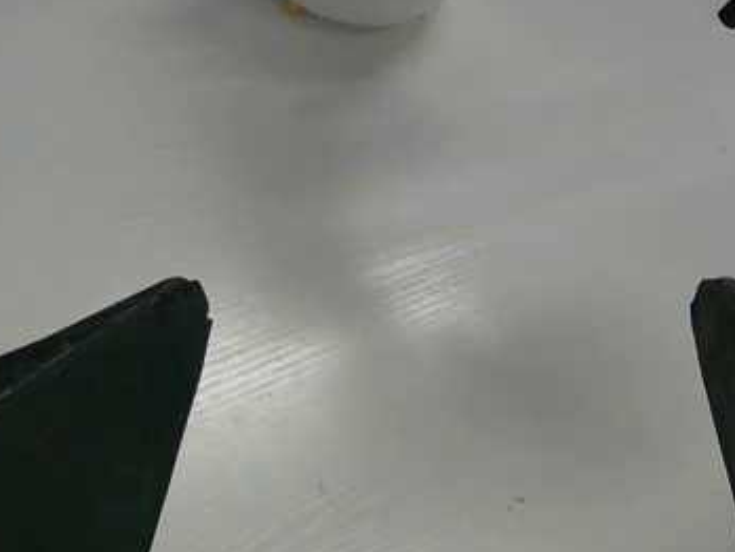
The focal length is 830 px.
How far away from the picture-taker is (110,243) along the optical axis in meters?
0.414

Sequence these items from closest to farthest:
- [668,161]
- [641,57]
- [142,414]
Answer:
[142,414]
[668,161]
[641,57]

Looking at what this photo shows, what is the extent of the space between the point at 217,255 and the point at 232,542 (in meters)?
0.136

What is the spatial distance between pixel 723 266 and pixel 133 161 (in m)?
0.361

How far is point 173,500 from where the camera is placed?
0.371 metres

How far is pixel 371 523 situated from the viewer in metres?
0.387

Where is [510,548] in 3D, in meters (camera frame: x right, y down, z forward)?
(0.069, 0.129, 0.397)

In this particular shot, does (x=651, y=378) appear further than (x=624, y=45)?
No

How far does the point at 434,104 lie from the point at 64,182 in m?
0.216

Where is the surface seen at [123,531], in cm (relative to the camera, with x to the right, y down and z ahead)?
(-3.5, 3.6, 12.7)

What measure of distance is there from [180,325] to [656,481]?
0.354 meters

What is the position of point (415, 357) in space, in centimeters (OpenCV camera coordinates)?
(2.6, 4.1, 42.8)

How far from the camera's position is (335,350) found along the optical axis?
1.376 feet

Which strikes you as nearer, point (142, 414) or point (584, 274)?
point (142, 414)

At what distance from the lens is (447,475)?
15.95 inches

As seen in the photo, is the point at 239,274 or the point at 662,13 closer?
the point at 239,274

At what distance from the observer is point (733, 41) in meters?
0.623

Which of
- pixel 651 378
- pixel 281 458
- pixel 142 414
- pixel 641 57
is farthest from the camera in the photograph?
pixel 641 57

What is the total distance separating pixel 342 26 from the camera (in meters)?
0.516

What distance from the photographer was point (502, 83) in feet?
1.744

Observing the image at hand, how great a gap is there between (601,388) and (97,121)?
11.92 inches

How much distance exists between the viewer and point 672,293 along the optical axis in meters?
0.491

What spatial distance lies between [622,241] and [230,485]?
0.272 m
